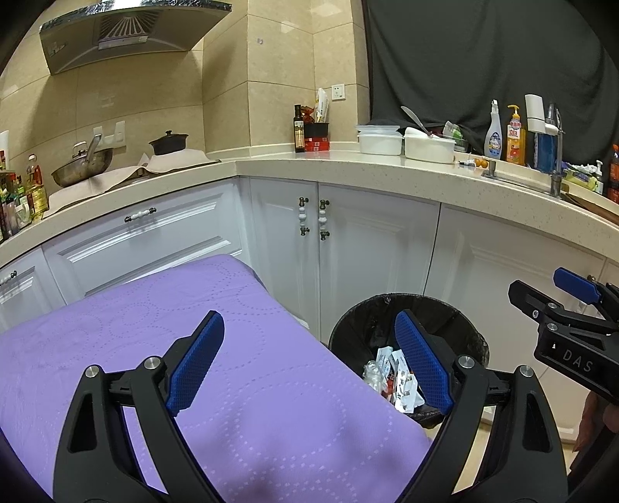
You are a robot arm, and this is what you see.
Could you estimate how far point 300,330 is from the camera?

About 29.8 cm.

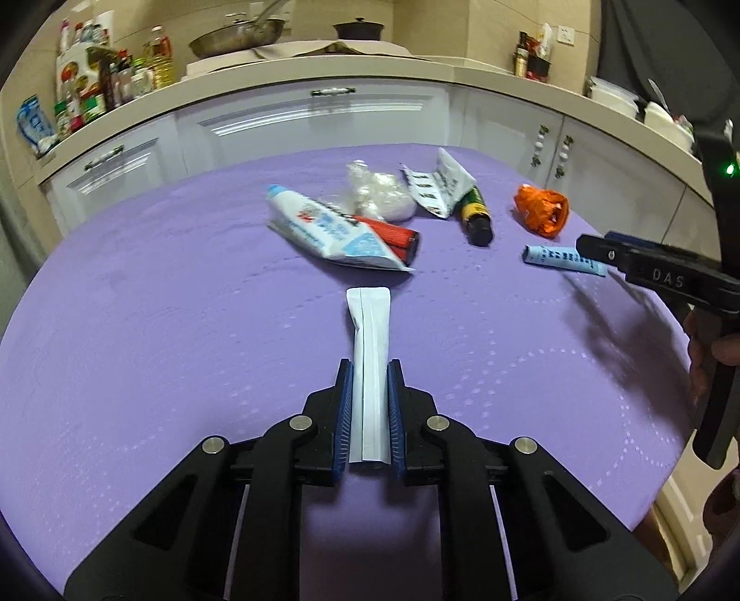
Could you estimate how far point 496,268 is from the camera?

About 19.9 cm.

